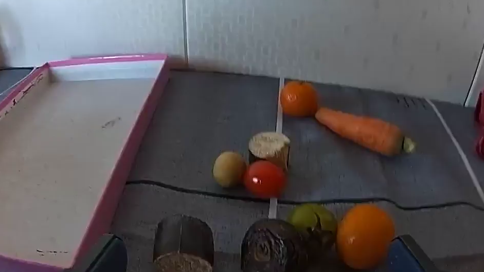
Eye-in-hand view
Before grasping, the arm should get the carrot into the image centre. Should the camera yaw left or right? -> Right
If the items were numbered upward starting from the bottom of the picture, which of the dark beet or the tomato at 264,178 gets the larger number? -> The tomato
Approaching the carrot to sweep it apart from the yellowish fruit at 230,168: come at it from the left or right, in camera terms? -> Left
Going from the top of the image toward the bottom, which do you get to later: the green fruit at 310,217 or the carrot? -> The green fruit
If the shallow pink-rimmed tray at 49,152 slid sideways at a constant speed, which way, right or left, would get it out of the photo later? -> Right
